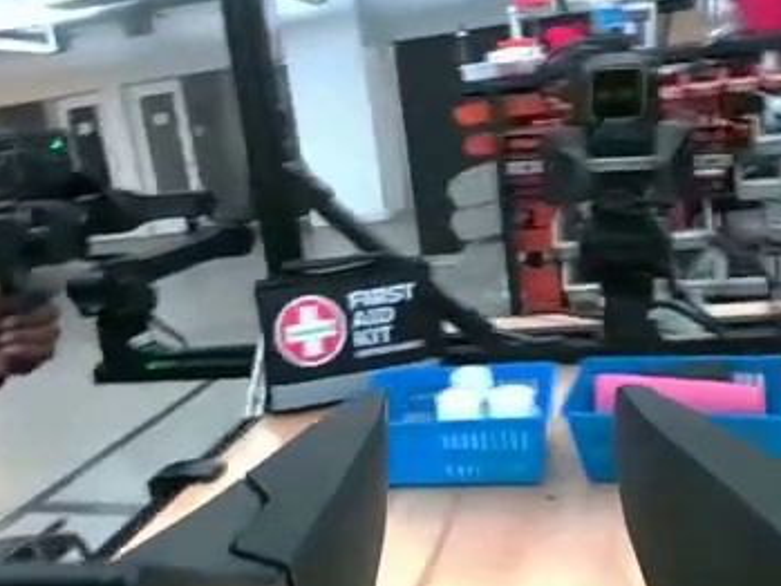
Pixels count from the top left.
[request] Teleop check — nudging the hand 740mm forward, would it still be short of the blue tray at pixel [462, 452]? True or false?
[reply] False
